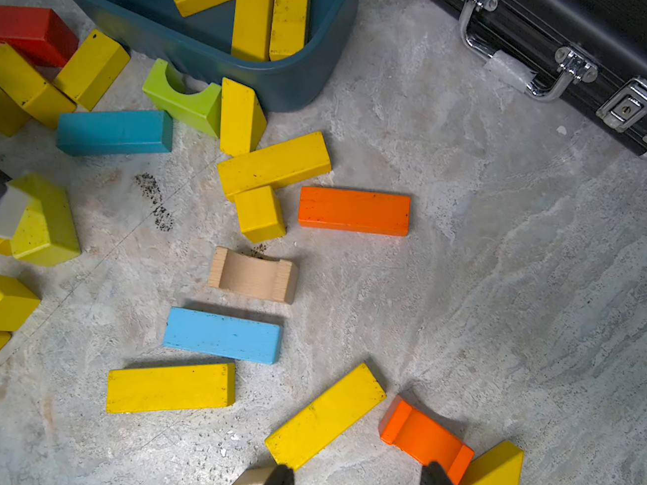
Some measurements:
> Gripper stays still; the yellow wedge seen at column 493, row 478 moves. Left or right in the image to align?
Left
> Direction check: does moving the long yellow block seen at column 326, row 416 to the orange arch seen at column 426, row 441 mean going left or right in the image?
Right
